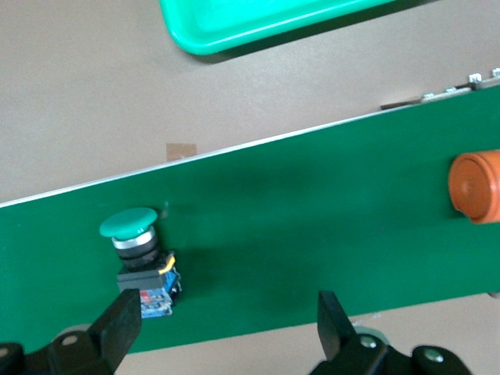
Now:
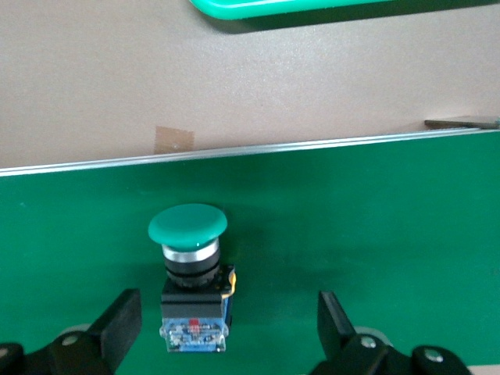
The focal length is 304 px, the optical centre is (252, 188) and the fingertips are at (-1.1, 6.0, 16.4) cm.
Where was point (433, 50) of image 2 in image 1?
[375, 49]
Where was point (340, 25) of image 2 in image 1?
[296, 42]
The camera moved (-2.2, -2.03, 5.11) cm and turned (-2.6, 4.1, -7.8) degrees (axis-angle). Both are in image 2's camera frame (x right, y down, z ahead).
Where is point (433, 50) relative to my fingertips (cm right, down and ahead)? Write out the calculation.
Match in image 1: (375, 49)
Lens distortion: small
Corrected for the turn = (375, 49) rotated by (2.6, -4.1, 7.8) degrees = (371, 53)
Disparity in x = 371 - 433 = -62 px
Pixels from centre = 371 - 252 = 119 px
Depth = (focal length * move right - pixels from centre * move ahead) / disparity = (304 * (-2.2) - 119 * 5.11) / (-62) = (-668.8 - 608.09) / (-62) = -1276.89 / (-62) = 20.6 cm
Right of the camera ≈ 12.5 cm
Down from the camera ≈ -9.5 cm
Offset = (right, down, depth) - fingertips = (12.5, -9.5, 20.6) - (-1.1, 6.0, 16.4) = (13.6, -15.5, 4.2) cm
Would closing now pinch that exact spot? no
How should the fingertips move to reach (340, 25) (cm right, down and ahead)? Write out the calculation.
Match in image 1: (296, 42)
Lens distortion: small
Corrected for the turn = (296, 42) rotated by (2.6, -4.1, 7.8) degrees = (295, 32)
Disparity in x = 295 - 340 = -45 px
Pixels from centre = 295 - 252 = 43 px
Depth = (focal length * move right - pixels from centre * move ahead) / disparity = (304 * (-2.2) - 43 * 5.11) / (-45) = (-668.8 - 219.73) / (-45) = -888.53 / (-45) = 19.7 cm
Right of the camera ≈ 5.8 cm
Down from the camera ≈ -10.7 cm
Offset = (right, down, depth) - fingertips = (5.8, -10.7, 19.7) - (-1.1, 6.0, 16.4) = (6.9, -16.7, 3.3) cm
Would closing now pinch that exact spot? no
